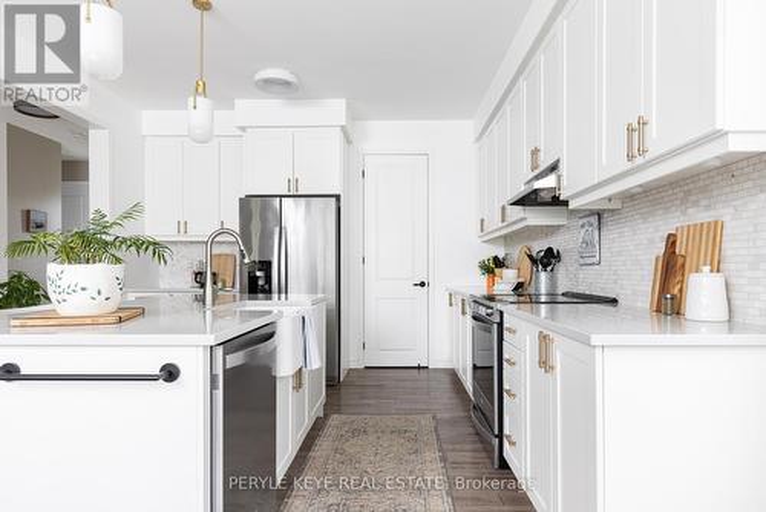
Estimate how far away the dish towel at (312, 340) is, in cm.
252.0
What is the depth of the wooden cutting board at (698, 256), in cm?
174.4
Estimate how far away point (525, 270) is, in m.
3.99
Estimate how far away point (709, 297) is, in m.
1.58
